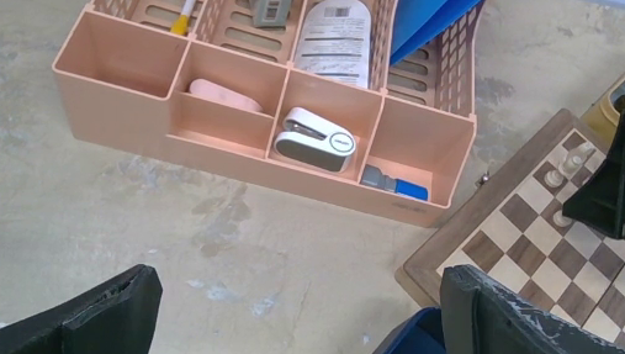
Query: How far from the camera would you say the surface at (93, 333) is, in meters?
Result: 0.106
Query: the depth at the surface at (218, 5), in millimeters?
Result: 522
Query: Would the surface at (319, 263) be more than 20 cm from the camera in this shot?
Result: Yep
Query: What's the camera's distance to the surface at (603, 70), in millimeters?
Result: 653
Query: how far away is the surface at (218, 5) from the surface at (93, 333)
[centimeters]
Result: 46.3
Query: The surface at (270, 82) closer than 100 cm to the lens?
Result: Yep
